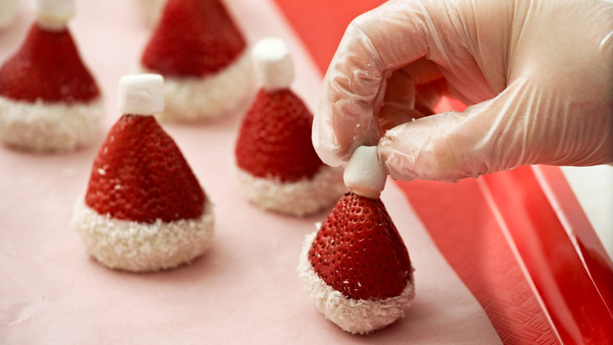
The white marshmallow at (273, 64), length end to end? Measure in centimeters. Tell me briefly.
close to 1.9cm

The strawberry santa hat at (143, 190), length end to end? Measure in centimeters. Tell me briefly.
close to 6.2cm

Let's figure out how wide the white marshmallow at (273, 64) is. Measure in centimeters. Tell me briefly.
It measures about 1.3cm.

